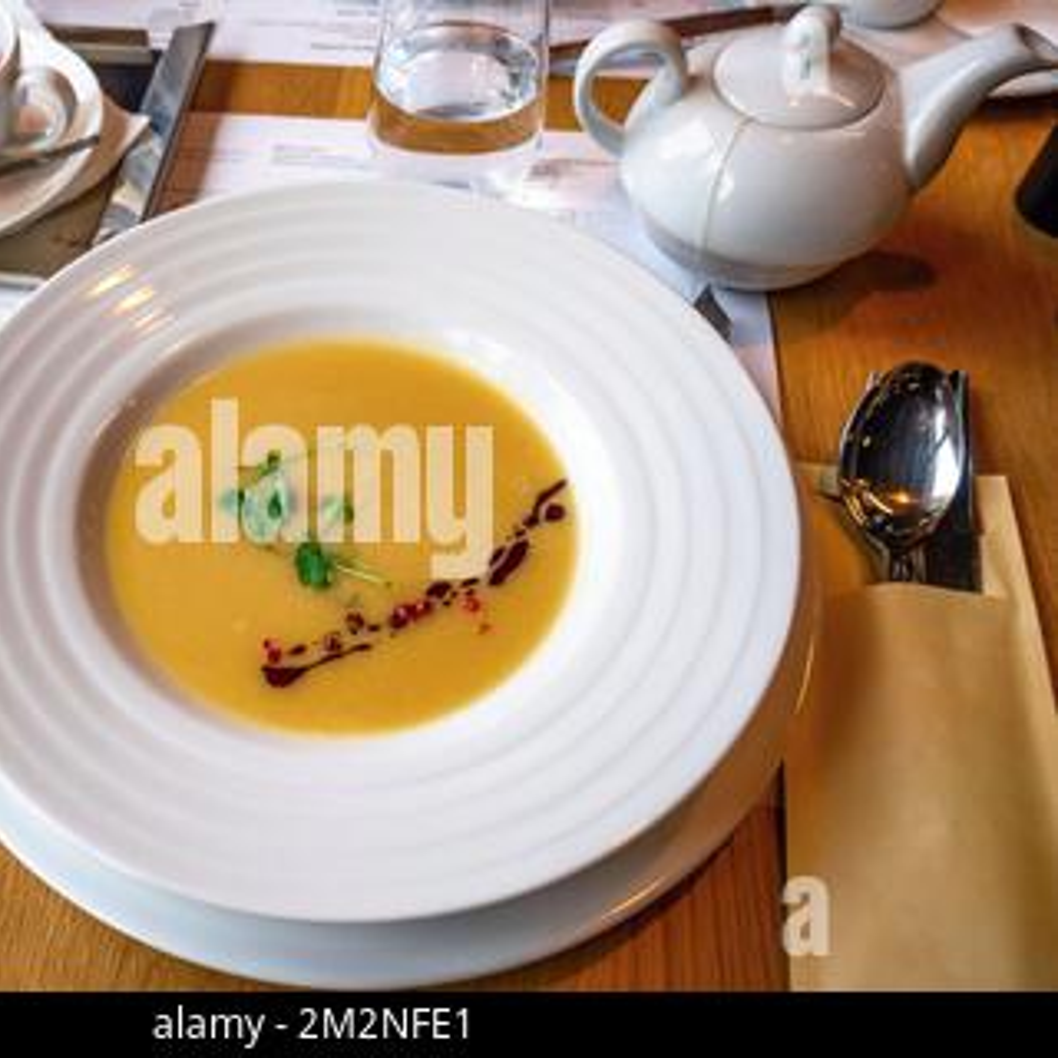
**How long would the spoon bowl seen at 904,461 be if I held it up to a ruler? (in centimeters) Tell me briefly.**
Estimated 6.9 centimetres.

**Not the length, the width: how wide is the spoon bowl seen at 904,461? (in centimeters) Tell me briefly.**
4.0 centimetres

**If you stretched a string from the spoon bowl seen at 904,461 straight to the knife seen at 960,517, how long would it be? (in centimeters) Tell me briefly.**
Somewhere around 2.6 centimetres.

